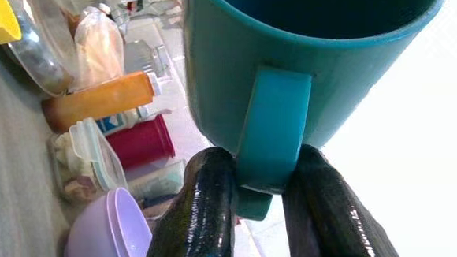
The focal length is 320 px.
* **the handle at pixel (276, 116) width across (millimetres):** 15
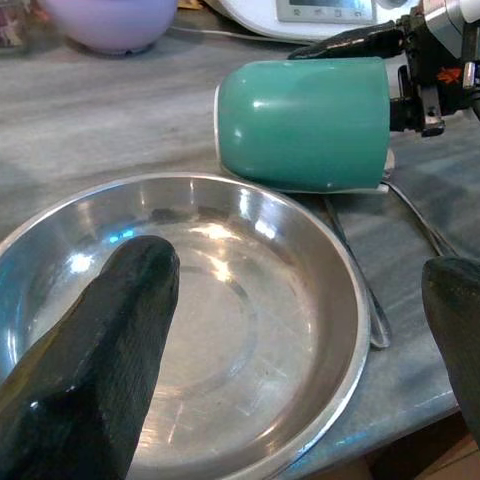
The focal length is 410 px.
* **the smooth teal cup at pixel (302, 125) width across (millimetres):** 99
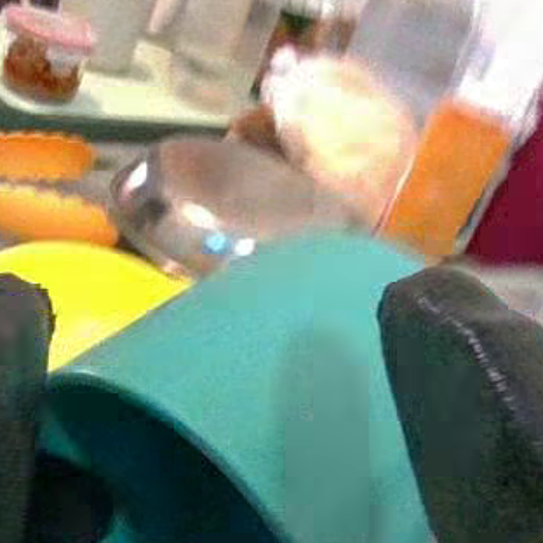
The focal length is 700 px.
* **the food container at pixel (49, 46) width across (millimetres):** 68
